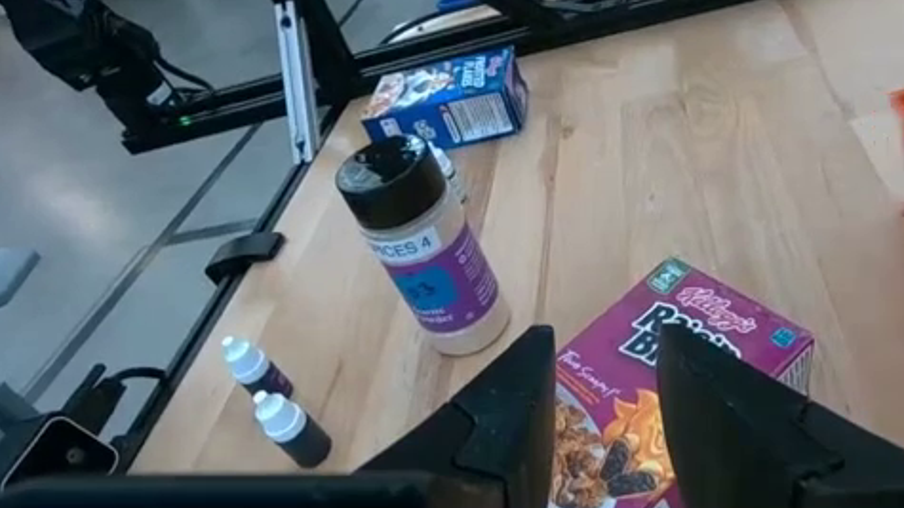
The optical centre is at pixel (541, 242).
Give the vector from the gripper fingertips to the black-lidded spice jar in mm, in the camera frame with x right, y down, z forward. (-63, -19, 164)
